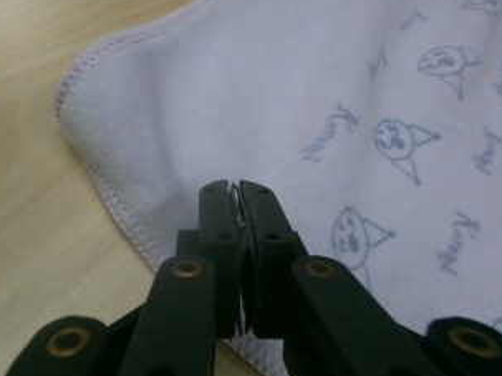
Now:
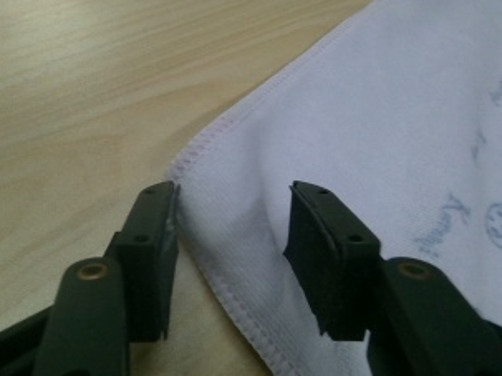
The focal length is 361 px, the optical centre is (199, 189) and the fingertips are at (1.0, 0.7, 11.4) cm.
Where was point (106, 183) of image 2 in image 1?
[1, 149]
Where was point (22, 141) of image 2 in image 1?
out of view
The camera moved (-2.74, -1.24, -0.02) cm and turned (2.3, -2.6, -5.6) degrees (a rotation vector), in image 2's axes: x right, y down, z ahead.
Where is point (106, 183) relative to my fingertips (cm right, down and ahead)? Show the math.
Match in image 1: (1, 149)
Lens distortion: small
Without the rotation = (1, 149) rotated by (-2.3, 2.6, 5.6) degrees = (27, 147)
Disparity in x = 27 − 106 = -79 px
Pixels from centre = 27 − 199 = -172 px
Depth = (focal length × move right − pixels from centre × move ahead) ÷ disparity = (361 × (-2.74) − (-172) × (-0.02)) ÷ (-79) = (-989.14 − 3.44) ÷ (-79) = -992.58 ÷ (-79) = 12.6 cm
Right of the camera = (x − centre x) × depth ÷ focal length = (106 − 199) × 12.6 ÷ 361 = -3.2 cm
Down from the camera = (y − centre y) × depth ÷ focal length = (183 − 189) × 12.6 ÷ 361 = -0.2 cm
Offset = (right, down, depth) − fingertips = (-3.2, -0.2, 12.6) − (1.0, 0.7, 11.4) = (-4.2, -0.9, 1.2) cm
Would the fingertips close on that exact spot? maybe
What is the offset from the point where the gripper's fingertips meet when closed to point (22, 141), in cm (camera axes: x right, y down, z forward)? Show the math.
Match in image 1: out of view, so can't triangulate
Estimated depth ≈ 12.4 cm
Right of the camera = (x − centre x) × depth ÷ focal length = (22 − 199) × 12.4 ÷ 361 = -6.1 cm
Down from the camera = (y − centre y) × depth ÷ focal length = (141 − 189) × 12.4 ÷ 361 = -1.6 cm
Offset = (right, down, depth) − fingertips = (-6.1, -1.6, 12.4) − (1.0, 0.7, 11.4) = (-7.1, -2.3, 1.0) cm
Would the fingertips close on that exact spot? no
